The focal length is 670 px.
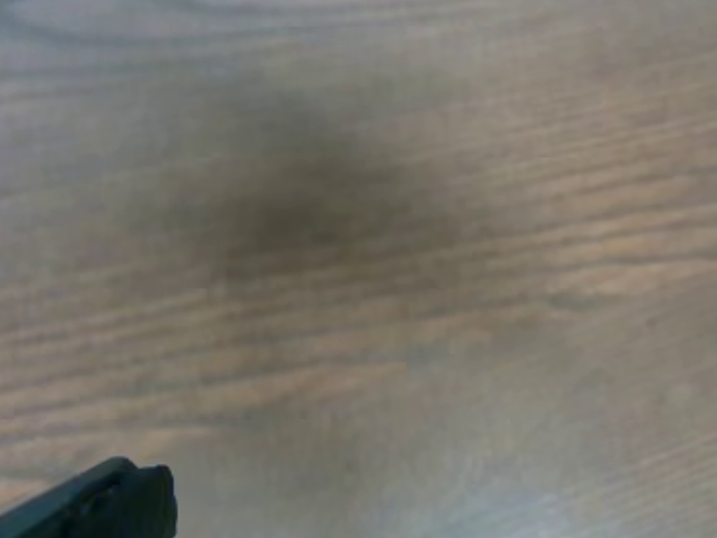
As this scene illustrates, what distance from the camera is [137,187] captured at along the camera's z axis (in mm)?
357

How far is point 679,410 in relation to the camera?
12.09 inches

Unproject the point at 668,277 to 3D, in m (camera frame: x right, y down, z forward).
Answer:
(0.164, 0.004, 0.329)

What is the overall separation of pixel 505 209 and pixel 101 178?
205mm

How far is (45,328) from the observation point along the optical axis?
0.335 meters

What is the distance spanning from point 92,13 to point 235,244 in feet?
0.526

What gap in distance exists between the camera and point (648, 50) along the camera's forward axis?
0.376 meters

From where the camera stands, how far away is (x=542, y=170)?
352 millimetres

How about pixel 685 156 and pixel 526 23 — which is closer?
pixel 685 156

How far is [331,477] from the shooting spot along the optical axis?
307 millimetres

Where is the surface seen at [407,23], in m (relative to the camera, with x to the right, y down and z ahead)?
(0.030, -0.142, 0.385)

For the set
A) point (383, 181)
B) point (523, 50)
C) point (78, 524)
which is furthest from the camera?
point (523, 50)

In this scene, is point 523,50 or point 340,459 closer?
point 340,459

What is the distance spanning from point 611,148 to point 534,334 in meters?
0.119

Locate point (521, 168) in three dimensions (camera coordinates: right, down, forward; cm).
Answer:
(9.0, -5.5, 35.3)

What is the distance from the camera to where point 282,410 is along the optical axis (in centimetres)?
31.7

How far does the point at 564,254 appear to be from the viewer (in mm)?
336

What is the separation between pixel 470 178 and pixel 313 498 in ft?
0.579

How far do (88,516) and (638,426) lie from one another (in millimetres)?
282

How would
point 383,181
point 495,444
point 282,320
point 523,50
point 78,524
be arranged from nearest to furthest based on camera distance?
1. point 78,524
2. point 495,444
3. point 282,320
4. point 383,181
5. point 523,50

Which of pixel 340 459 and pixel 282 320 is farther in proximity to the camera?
pixel 282 320

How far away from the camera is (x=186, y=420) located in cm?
31.8

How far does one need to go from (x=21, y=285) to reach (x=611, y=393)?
0.939ft
